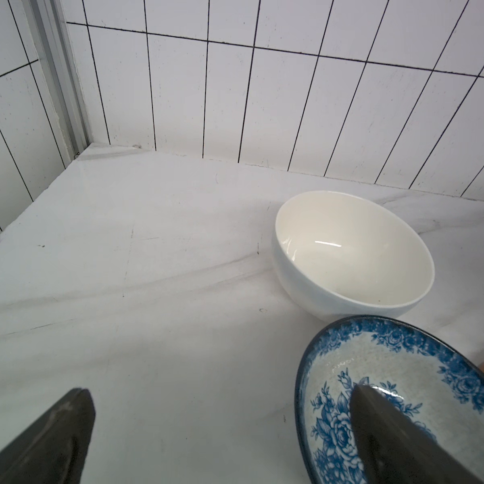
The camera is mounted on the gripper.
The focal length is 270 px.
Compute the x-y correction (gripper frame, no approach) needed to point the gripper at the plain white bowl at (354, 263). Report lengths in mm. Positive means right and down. (131, 41)
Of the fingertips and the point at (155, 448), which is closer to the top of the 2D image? The fingertips
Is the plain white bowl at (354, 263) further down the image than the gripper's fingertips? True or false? False
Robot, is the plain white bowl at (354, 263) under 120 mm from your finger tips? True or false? False
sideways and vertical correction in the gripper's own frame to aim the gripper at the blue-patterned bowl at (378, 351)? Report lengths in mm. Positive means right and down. (106, 49)
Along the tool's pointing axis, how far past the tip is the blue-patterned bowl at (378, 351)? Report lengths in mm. 64
